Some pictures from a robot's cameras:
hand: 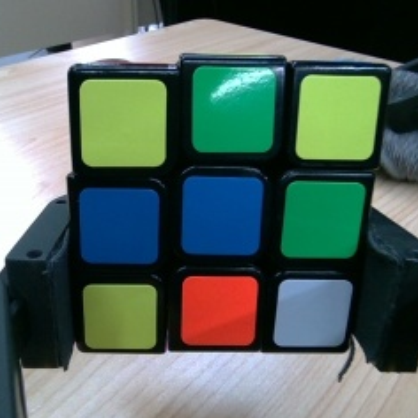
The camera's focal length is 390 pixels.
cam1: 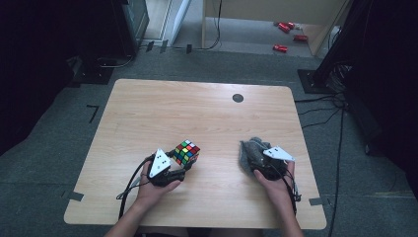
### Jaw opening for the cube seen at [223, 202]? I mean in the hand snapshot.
About 2.5 inches.

